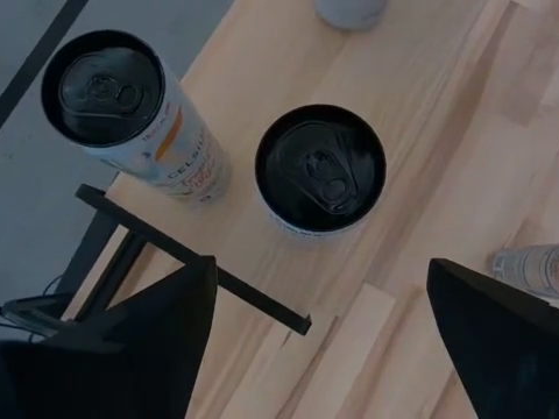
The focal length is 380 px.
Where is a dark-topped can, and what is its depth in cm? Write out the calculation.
Pixel: (118, 106)
Opposite edges: (109, 163), (174, 76)
Size in the image = sqrt((174 - 109)^2 + (163 - 76)^2) = 109 px
Real size: about 4.9 cm
Depth = focal length * real size / size in the image = 380 * 4.9 / 109 = 17.1 cm
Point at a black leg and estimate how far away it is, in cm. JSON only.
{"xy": [90, 193], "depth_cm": 28.1}
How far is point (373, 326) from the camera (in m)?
0.440
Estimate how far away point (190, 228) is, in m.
0.308
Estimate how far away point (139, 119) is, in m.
0.163
